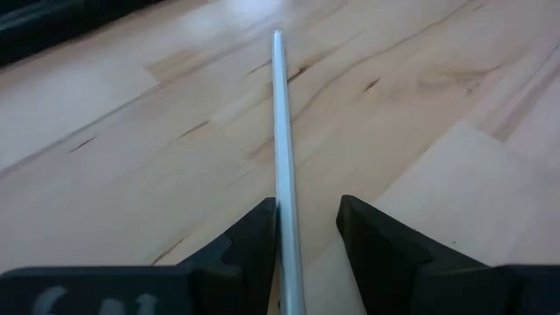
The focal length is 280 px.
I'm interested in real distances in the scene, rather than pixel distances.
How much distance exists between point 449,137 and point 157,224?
8.3cm

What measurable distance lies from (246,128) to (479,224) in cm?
6.9

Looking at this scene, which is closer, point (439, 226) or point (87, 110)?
point (439, 226)

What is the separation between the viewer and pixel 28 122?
0.103m

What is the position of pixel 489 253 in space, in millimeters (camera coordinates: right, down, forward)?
(48, 22, 66)

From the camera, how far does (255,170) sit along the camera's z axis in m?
0.083

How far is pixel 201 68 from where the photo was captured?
0.345 feet

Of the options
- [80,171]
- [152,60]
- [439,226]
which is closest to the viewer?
[439,226]

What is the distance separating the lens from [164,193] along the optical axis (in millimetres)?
79

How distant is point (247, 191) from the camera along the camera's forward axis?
0.258 ft

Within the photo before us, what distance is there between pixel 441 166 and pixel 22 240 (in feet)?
0.398

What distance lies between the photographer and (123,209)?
0.079 meters

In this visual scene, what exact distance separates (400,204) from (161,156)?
0.228ft

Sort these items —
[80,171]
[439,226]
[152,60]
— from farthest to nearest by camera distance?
1. [152,60]
2. [80,171]
3. [439,226]

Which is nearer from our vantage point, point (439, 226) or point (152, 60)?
point (439, 226)

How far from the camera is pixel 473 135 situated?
8.0 centimetres

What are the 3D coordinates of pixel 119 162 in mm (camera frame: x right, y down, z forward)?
(-51, 1, 88)

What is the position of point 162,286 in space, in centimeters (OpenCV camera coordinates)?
(-1.2, 1.2, 2.8)

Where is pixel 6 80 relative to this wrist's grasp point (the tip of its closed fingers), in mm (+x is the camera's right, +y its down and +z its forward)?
(-126, -53, 8)

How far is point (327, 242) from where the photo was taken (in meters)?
0.069

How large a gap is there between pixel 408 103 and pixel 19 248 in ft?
0.402

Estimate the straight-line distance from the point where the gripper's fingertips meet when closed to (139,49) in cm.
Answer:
9.4

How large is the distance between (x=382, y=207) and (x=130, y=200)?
0.226 ft

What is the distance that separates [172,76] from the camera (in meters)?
0.104

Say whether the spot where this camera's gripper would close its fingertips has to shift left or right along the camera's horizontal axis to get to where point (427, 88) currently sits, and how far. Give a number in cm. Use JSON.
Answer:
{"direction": "right", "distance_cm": 3.5}

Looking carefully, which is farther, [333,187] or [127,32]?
[127,32]
